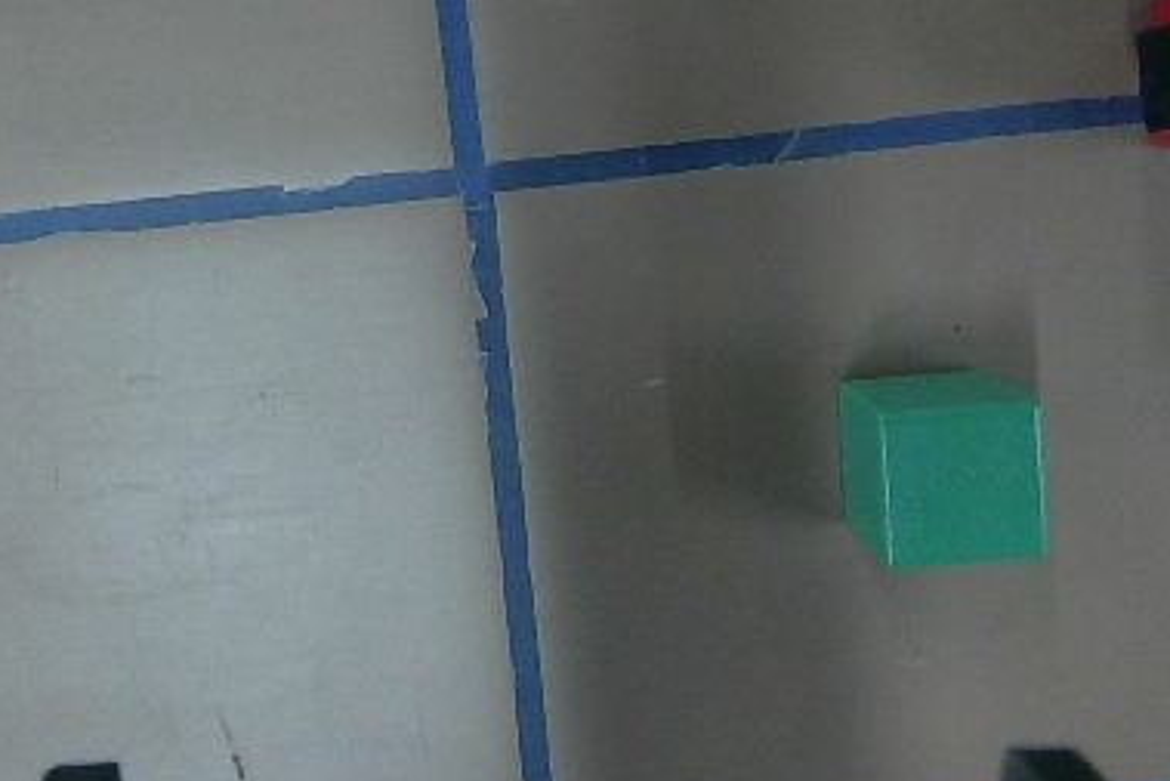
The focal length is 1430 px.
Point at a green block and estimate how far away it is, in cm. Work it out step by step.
Position in the image: (943, 446)
Edges: (843, 475), (1040, 463)
Size in pixels = √((1040 − 843)² + (475 − 463)²) = 197 px
True size ≈ 6.0 cm
Distance = focal length × true size / size in pixels = 1430 × 6.0 / 197 = 43.6 cm
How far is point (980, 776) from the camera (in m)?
0.490
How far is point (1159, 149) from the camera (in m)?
0.460
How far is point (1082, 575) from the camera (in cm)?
48.0
